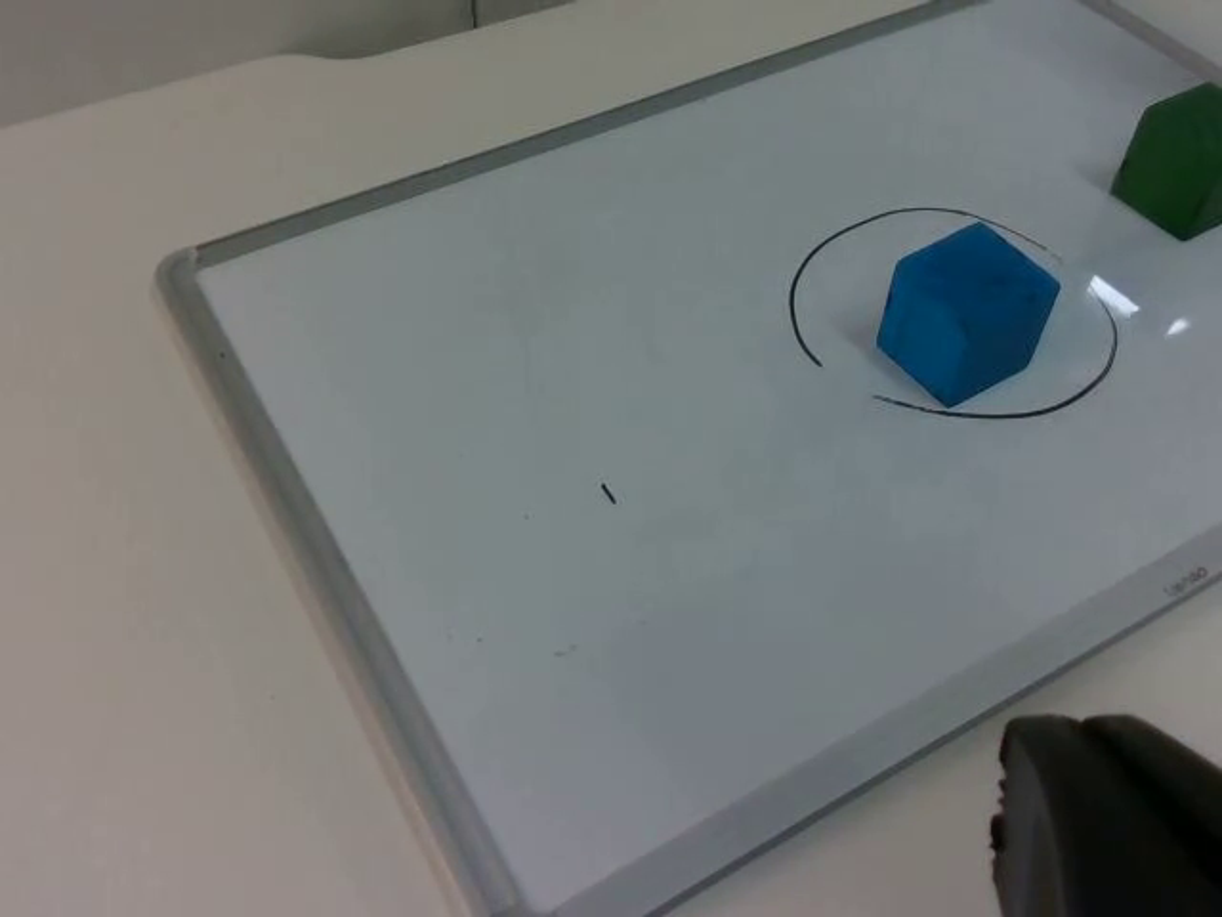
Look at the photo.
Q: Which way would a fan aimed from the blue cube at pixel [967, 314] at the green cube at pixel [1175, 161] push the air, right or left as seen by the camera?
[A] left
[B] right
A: B
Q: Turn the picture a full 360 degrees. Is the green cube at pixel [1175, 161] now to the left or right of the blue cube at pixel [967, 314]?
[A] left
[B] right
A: B
